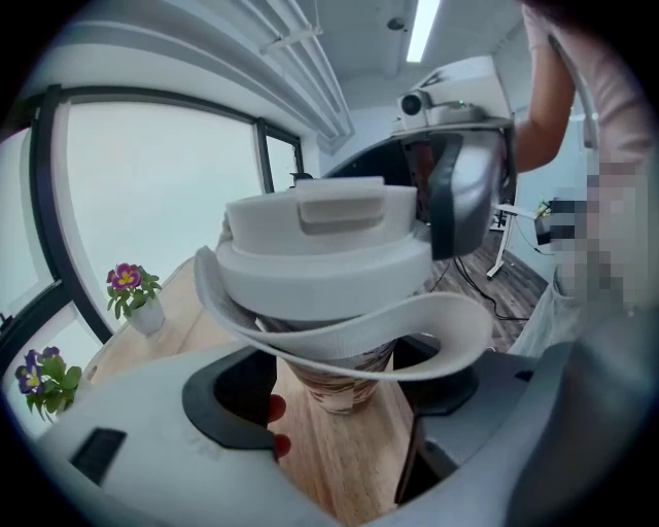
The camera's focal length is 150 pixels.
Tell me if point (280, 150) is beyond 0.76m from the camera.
Yes
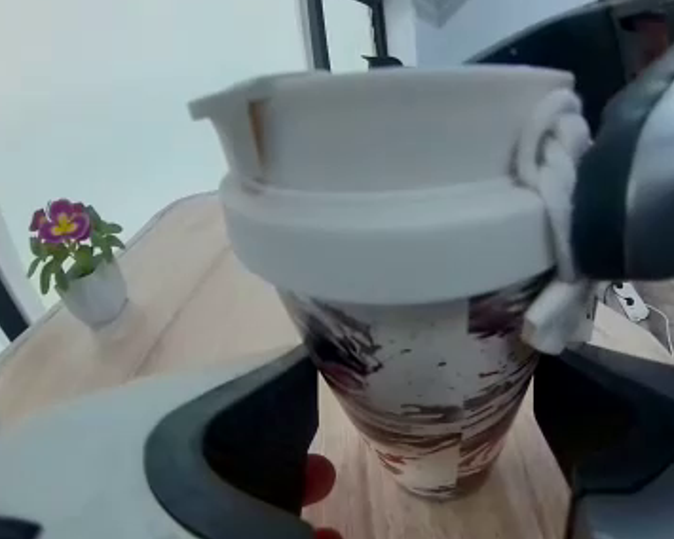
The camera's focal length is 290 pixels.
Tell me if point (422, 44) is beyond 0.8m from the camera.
Yes
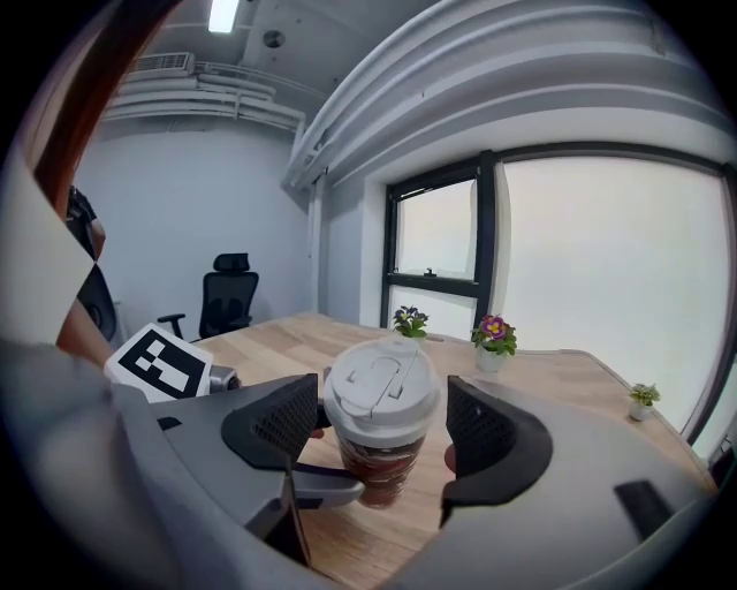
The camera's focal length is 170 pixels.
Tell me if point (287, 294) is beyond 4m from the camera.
No
